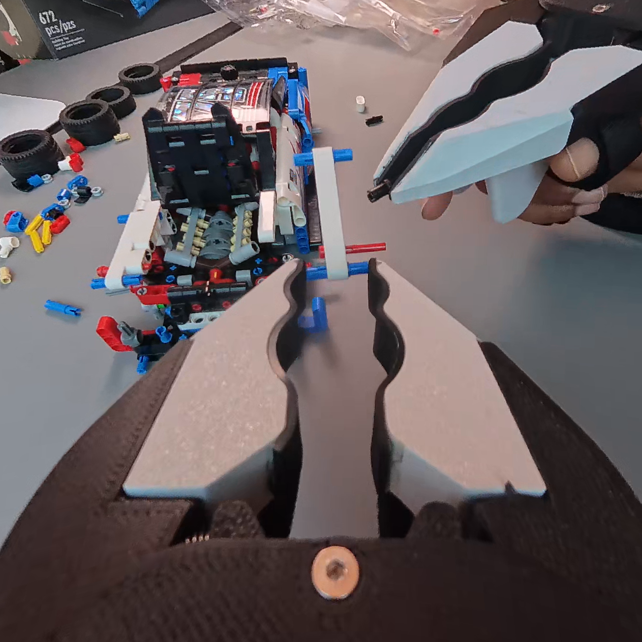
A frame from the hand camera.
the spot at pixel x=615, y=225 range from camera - 24.9 centimetres
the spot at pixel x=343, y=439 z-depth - 19.1 centimetres
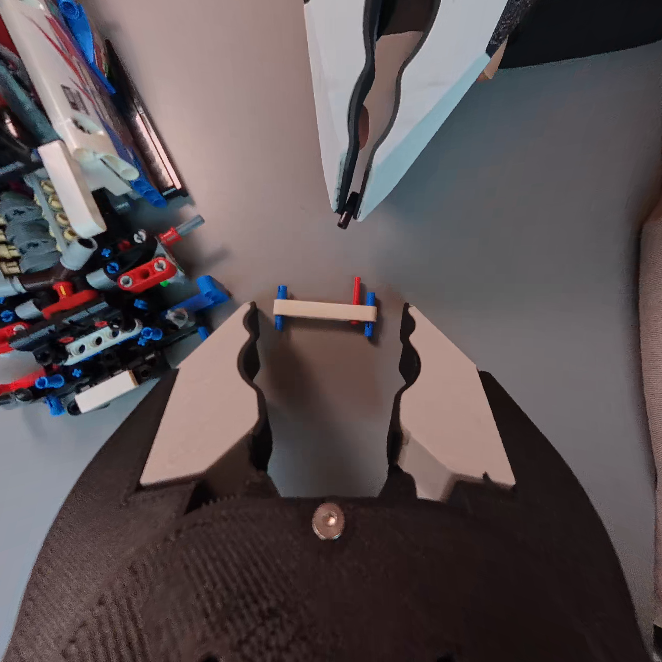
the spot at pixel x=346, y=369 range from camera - 15.2 centimetres
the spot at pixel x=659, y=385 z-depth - 14.4 centimetres
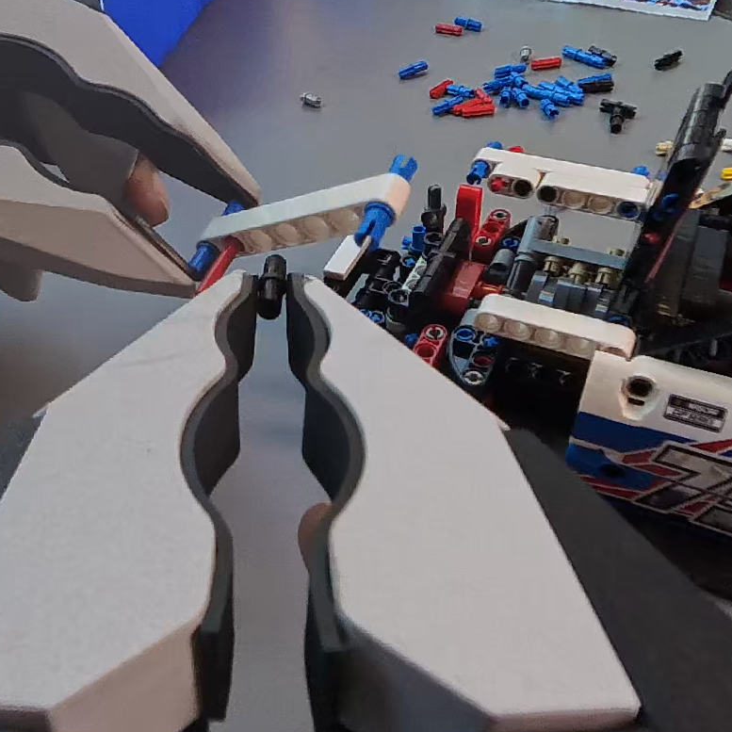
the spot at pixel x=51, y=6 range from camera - 18.2 centimetres
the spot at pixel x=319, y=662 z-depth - 7.9 centimetres
